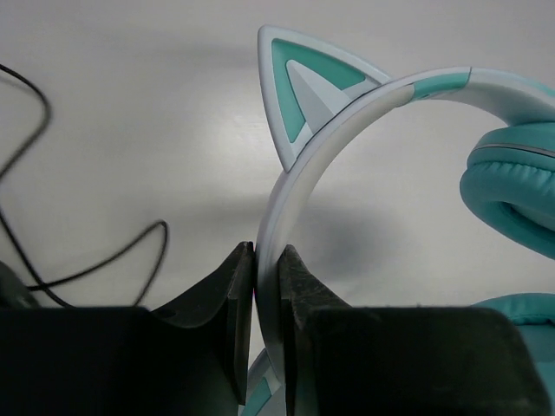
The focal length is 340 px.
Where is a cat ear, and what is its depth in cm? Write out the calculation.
Location: (300, 87)
Opposite edges: (258, 35), (332, 117)
Apparent size = √((332 − 258)² + (117 − 35)²) = 110 px
Physical size ≈ 4.0 cm
Depth = focal length × physical size / apparent size = 340 × 4.0 / 110 = 12.4 cm
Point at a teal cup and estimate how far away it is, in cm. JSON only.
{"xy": [512, 186], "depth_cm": 13.6}
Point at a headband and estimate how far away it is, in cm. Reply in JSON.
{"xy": [347, 112], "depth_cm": 12.3}
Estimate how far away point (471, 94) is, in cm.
13.3
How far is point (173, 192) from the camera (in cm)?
25.9
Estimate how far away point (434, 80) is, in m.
0.13
